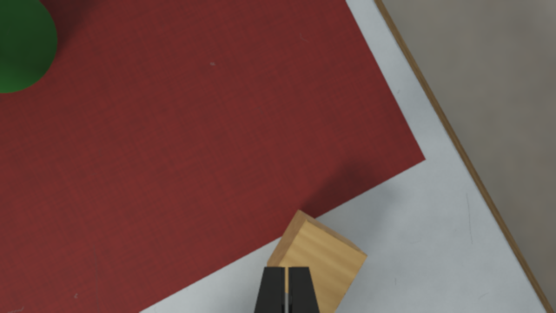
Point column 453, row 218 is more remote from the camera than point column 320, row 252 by 4.0 cm.
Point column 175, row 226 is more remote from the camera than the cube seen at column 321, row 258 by 3.0 cm.
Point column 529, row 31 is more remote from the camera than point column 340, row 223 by 31.8 cm.
